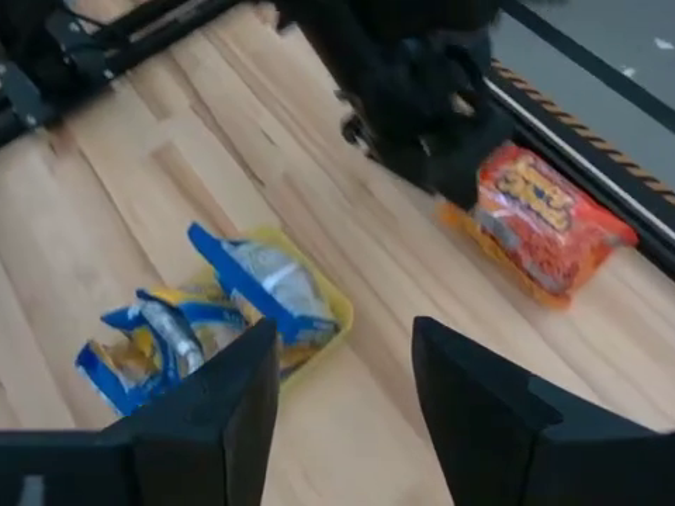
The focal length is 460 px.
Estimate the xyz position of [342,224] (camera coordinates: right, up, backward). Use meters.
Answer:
(0.004, 0.030, -0.477)

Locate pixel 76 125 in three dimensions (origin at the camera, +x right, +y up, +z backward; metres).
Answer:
(-0.324, 0.158, -0.542)

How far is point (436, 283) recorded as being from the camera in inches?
17.66

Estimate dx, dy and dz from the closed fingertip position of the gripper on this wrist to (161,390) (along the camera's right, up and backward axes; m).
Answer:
(-0.133, -0.082, -0.217)

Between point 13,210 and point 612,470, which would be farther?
point 13,210

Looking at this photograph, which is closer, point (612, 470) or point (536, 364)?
point (612, 470)

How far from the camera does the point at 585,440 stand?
55 mm

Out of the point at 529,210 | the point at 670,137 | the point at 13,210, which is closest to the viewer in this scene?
the point at 529,210

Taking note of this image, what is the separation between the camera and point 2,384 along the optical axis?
423mm

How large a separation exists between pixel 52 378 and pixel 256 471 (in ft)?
1.452

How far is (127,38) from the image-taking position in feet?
1.894

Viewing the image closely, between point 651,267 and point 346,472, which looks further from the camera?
point 651,267

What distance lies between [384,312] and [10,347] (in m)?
0.379

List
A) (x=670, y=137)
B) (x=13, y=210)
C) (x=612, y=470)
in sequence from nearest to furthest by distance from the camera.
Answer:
(x=612, y=470), (x=13, y=210), (x=670, y=137)

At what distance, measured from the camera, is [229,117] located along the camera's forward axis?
0.537m

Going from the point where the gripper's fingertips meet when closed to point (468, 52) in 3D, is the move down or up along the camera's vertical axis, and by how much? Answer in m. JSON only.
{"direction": "up", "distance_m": 0.160}

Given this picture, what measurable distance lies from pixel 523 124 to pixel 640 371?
26.6 centimetres

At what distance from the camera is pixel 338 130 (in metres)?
0.523

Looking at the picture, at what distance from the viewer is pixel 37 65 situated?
0.502 meters

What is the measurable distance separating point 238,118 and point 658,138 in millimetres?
1560

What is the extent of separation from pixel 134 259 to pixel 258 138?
19.4cm

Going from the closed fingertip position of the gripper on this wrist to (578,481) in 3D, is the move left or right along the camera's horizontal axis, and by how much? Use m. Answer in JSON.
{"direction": "right", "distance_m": 0.025}

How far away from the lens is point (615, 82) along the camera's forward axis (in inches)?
64.88

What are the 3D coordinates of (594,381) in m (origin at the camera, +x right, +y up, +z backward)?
(0.223, -0.113, -0.410)

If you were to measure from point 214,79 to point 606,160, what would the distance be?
1.486 feet

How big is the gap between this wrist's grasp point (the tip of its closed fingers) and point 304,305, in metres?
0.224

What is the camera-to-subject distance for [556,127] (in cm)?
49.9
